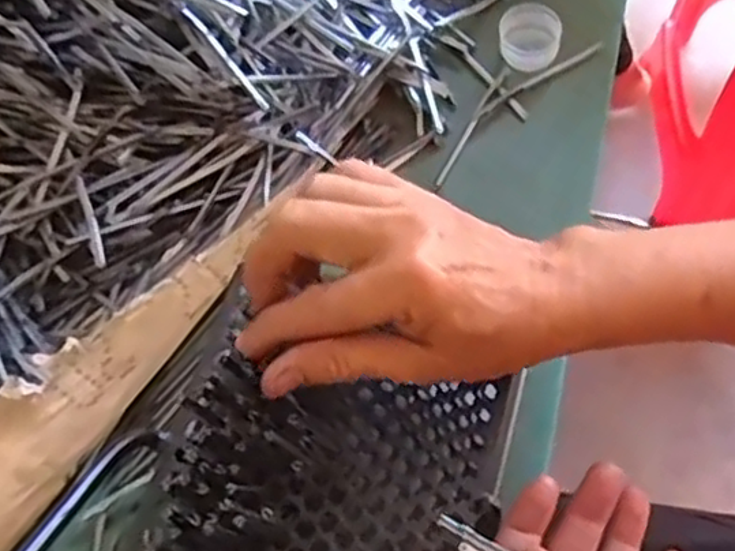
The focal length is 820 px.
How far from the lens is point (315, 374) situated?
0.315 metres

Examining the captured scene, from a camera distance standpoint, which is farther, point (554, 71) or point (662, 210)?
point (662, 210)

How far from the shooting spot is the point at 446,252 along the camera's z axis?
0.988 ft

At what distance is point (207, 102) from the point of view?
0.491 metres

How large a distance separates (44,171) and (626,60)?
0.812 meters

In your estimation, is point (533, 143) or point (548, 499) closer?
point (548, 499)

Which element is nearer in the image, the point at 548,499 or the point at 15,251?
the point at 548,499

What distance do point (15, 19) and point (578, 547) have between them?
415mm

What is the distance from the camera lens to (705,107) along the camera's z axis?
123.2cm

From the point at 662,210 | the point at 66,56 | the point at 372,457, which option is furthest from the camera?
the point at 662,210

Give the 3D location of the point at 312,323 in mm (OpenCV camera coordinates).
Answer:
(-20, 18, 312)

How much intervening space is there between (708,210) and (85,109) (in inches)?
32.65

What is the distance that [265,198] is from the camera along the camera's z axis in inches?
19.33

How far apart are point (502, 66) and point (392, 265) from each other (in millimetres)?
294

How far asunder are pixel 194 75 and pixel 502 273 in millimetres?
258

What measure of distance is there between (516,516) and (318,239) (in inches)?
5.35

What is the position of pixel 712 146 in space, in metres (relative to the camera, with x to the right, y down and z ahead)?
(0.421, -0.158, 0.971)

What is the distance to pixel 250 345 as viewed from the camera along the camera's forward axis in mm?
333

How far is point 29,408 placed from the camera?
0.434m

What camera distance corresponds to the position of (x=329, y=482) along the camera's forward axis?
0.360 m

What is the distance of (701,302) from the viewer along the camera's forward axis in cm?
31.8

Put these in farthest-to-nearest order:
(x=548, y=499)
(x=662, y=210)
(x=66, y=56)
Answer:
1. (x=662, y=210)
2. (x=66, y=56)
3. (x=548, y=499)

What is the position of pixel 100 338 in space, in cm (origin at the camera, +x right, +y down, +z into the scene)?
(-13.7, 3.3, 44.3)
